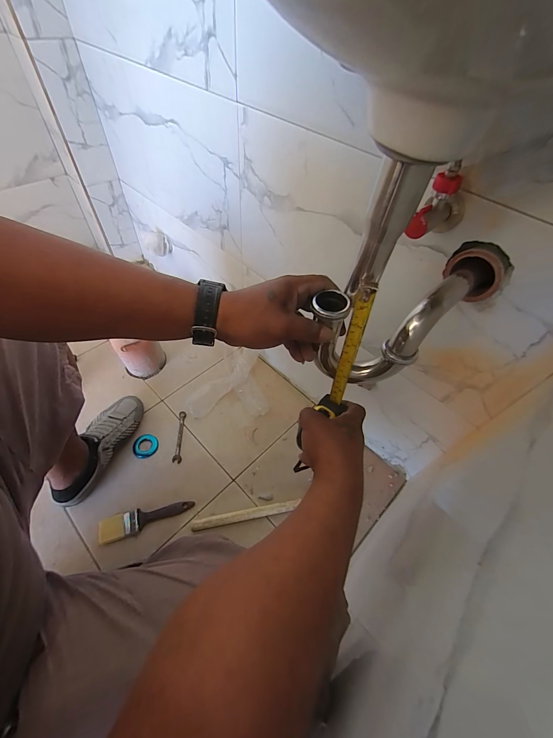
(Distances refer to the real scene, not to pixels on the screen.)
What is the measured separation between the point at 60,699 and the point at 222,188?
0.75 m

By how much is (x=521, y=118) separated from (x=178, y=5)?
1.767 ft

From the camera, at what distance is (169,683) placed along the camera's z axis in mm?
177

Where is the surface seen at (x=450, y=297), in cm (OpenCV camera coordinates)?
(19.6, -8.0, 34.2)

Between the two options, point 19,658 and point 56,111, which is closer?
point 19,658

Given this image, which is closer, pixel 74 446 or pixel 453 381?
pixel 453 381

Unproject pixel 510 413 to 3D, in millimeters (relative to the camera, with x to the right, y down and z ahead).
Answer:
(343, 65, 443)

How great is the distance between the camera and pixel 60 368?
0.44 meters

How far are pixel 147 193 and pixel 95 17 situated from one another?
339mm

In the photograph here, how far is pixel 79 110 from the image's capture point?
0.81 m

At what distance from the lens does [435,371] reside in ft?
1.64

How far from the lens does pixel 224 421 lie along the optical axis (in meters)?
0.81

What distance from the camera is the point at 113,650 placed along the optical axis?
9.67 inches

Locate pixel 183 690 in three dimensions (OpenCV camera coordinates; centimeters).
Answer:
(-5.3, 18.2, 17.1)

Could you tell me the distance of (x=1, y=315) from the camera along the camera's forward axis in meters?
0.25

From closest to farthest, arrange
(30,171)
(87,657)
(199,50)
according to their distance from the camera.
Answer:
(87,657)
(199,50)
(30,171)

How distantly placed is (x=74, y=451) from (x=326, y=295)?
61.8 centimetres

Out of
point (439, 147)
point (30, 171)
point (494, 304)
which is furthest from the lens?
point (30, 171)

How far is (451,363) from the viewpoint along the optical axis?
1.537 ft

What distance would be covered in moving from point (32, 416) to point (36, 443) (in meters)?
0.04

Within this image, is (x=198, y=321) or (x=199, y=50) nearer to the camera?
(x=198, y=321)

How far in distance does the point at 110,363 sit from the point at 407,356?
852 millimetres

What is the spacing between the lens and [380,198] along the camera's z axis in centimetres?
24.3
